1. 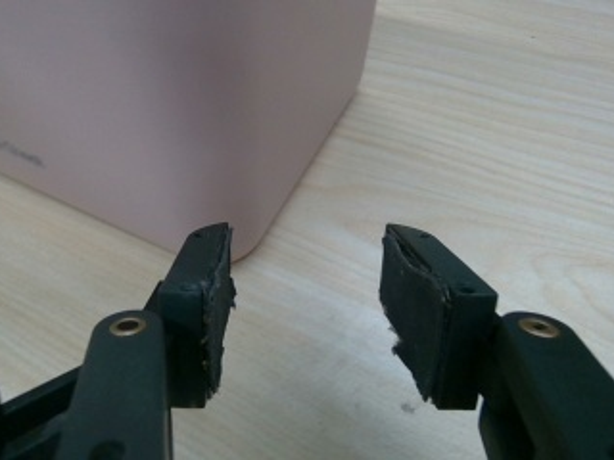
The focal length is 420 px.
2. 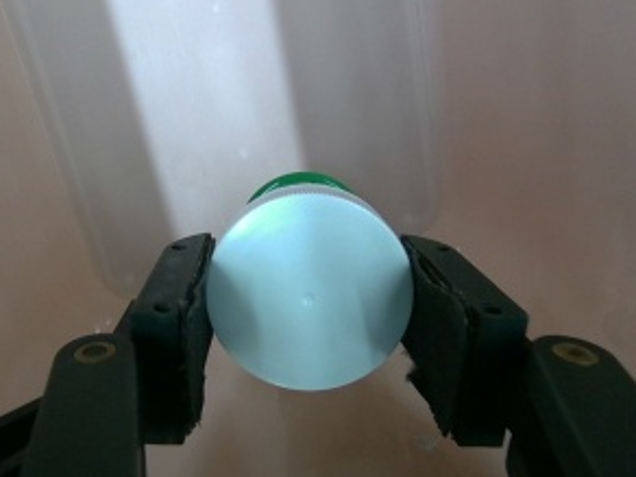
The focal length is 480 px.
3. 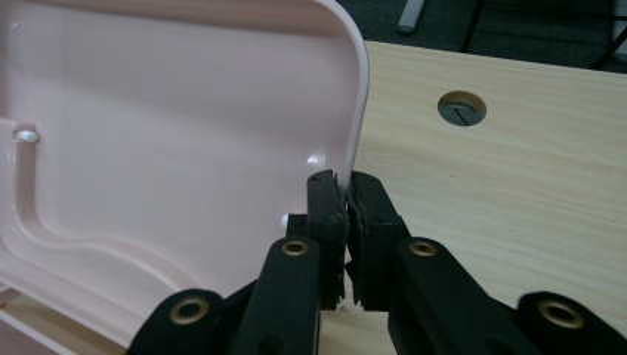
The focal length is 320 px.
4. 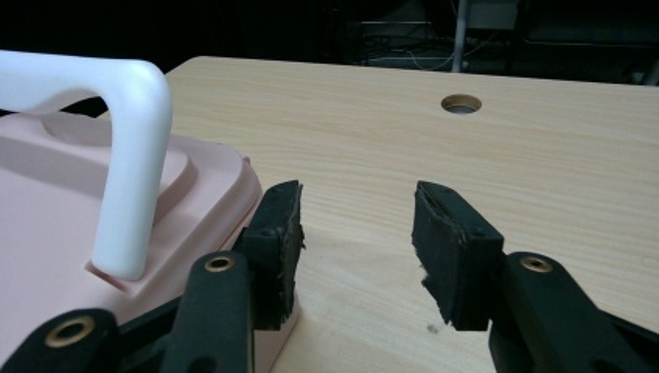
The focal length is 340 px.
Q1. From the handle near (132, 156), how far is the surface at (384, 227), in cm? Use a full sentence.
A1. Measured in 3D, the distance from the handle near (132, 156) to the surface at (384, 227) is 23.0cm.

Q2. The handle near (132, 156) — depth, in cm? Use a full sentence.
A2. Looking through the camera, the handle near (132, 156) is about 11.2cm away.

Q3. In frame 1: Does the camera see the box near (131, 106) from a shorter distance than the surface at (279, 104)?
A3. yes

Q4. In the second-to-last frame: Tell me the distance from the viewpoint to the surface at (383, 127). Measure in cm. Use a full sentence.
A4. The camera sees the surface at (383, 127) at a depth of 34.4cm.

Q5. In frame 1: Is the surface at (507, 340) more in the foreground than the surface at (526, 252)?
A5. yes

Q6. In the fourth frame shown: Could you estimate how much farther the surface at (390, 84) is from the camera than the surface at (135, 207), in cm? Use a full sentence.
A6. Along the optical axis, the surface at (390, 84) is offset behind the surface at (135, 207) by 38.0cm.

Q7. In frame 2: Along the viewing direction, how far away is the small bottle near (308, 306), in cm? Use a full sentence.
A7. Along the camera's viewing axis, the small bottle near (308, 306) is 9.0cm out.

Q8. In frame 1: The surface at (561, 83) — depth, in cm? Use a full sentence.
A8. Judging by eye, the surface at (561, 83) is 24.3cm from the camera.

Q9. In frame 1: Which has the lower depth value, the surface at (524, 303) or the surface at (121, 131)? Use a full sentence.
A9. When the surface at (524, 303) and the surface at (121, 131) are compared by distance to the camera, the closer is the surface at (121, 131).

